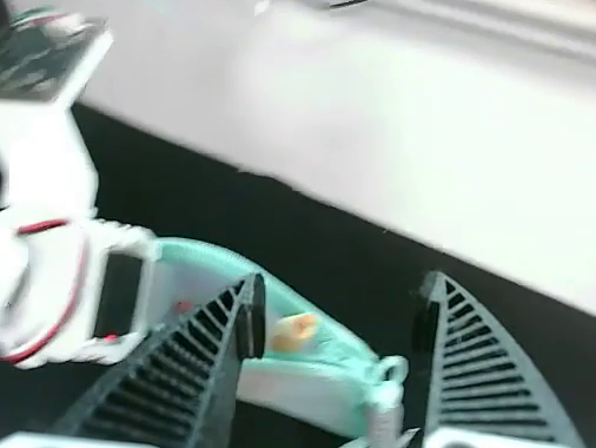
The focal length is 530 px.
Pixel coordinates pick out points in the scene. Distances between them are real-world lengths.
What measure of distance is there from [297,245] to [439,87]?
0.21m

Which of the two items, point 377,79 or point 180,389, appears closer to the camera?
point 180,389

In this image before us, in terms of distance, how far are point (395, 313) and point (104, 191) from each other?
13.26 inches

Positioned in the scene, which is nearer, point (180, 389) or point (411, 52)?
point (180, 389)

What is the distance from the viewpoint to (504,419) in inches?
3.34

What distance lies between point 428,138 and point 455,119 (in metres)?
0.03

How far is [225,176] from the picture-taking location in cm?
60.0

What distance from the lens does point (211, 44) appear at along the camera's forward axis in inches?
20.54

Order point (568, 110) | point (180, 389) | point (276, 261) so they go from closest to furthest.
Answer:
point (180, 389)
point (568, 110)
point (276, 261)

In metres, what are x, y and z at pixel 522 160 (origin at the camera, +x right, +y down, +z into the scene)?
(0.178, -0.050, 0.428)

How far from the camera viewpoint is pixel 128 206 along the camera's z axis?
0.57m

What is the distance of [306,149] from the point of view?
54.5 centimetres

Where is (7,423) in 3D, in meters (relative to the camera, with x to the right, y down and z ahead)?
(-0.227, 0.156, 0.421)

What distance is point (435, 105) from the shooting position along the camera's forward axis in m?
0.44

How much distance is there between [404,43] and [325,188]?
7.55 inches

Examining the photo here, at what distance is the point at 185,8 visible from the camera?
0.51 metres

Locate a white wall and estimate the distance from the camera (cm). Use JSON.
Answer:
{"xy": [410, 127], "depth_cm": 46.5}

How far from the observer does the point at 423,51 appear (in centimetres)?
40.8
